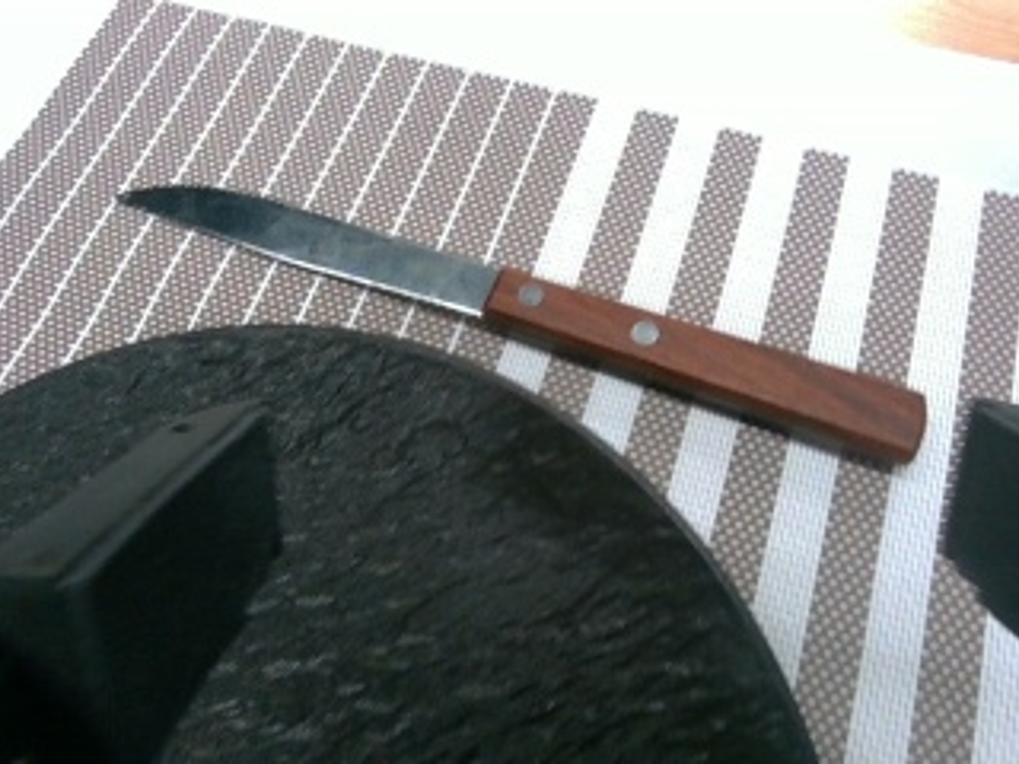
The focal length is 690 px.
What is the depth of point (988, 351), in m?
0.16
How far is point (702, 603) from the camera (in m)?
0.12
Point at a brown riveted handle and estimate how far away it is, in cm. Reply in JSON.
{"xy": [845, 405], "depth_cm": 14.4}
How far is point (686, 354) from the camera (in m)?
0.15
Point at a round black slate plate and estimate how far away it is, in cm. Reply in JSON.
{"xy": [501, 619], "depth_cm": 12.7}
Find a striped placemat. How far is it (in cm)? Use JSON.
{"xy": [953, 288], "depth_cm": 16.4}
